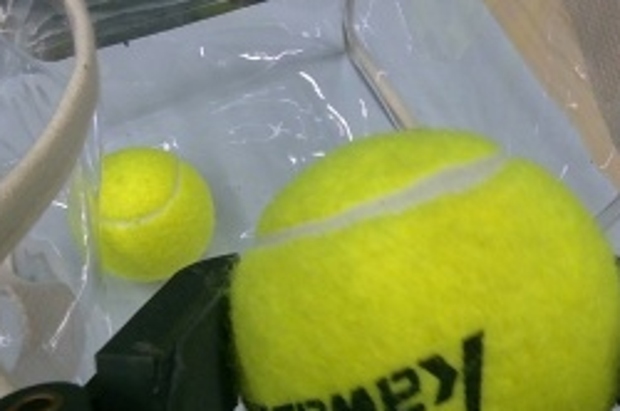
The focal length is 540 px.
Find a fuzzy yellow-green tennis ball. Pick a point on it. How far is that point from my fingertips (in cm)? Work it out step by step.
Where the fingertips would meet: at (416, 288), depth ≈ 11.2 cm
Fuzzy yellow-green tennis ball: at (152, 226), depth ≈ 24.4 cm
Ahead = object depth − fingertip depth = 24.4 − 11.2 = 13.2 cm
Right of the fingertips ≈ -10.9 cm
Down from the fingertips ≈ -2.0 cm
Total distance = √(ahead² + right² + down²) = √(13.2² + (-10.9)² + (-2.0)²) = 17.2 cm
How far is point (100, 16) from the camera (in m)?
0.345
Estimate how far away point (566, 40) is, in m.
0.401
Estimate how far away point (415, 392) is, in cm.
6.6
